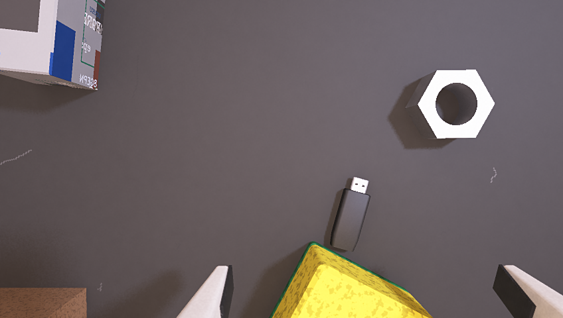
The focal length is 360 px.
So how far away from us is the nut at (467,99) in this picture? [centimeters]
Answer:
18.2 cm
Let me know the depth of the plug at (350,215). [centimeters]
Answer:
18.3 cm
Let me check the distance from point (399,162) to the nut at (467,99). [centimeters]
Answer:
4.5 cm
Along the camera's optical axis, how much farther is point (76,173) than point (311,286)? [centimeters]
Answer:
3.5 cm
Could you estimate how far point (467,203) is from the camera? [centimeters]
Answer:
19.2 cm
